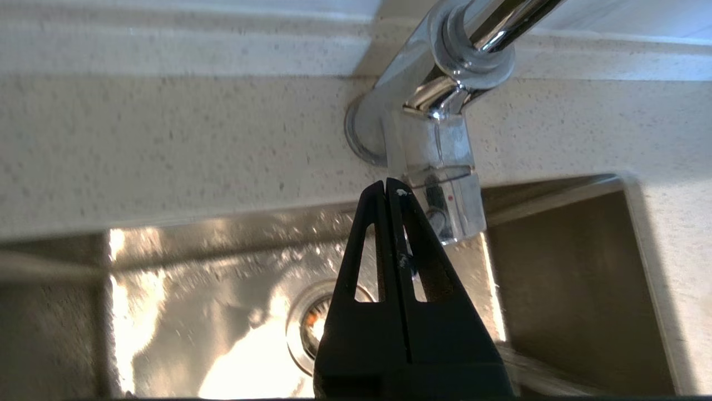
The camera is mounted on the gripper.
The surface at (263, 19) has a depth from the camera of two hundred seven millimetres.
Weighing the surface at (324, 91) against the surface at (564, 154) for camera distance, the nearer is the surface at (324, 91).
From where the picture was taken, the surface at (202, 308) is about four hundred sixteen millimetres away.
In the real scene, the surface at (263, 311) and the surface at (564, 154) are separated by three hundred sixty-four millimetres, point to point.
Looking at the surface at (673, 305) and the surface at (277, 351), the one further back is the surface at (277, 351).
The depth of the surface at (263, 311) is four hundred thirty-four millimetres.
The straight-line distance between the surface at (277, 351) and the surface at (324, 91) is three hundred eleven millimetres.
